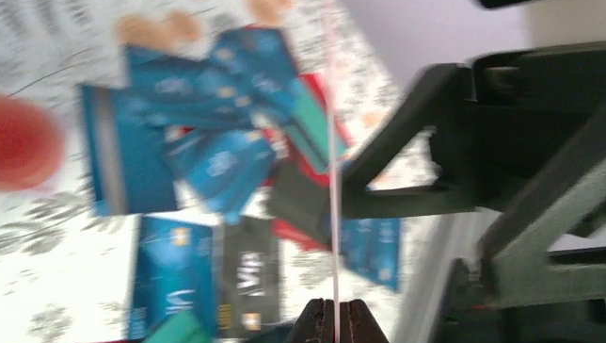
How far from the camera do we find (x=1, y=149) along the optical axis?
0.217 m

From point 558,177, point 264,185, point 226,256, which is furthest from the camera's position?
point 264,185

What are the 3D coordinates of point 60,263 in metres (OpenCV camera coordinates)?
(-0.124, 0.047, 0.216)

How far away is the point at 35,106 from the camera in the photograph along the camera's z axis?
0.772ft

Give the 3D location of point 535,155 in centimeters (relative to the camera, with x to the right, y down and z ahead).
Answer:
(9.1, -0.6, 15.2)

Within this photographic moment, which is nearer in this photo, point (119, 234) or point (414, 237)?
point (119, 234)

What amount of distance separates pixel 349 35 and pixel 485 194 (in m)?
0.377

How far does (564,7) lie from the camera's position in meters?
0.140

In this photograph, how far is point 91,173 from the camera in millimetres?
242

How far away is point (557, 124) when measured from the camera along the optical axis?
14.1cm

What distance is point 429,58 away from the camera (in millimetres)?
581

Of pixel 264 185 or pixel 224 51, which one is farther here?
pixel 224 51

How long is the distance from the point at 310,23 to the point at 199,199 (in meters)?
0.267

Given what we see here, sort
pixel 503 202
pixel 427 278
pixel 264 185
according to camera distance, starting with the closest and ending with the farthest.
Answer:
pixel 503 202 → pixel 264 185 → pixel 427 278

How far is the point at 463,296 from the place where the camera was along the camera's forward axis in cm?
43.4

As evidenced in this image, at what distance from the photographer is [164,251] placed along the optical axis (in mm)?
253

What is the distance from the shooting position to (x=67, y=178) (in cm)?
23.3

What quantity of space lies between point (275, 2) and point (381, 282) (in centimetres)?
30.0

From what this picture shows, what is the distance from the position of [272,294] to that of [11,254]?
0.156m

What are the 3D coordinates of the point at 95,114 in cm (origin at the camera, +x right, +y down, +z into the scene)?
(-12.6, -3.5, 25.7)

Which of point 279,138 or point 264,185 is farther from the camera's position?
point 279,138

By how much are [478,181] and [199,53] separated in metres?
0.244

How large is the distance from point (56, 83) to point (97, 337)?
0.146m
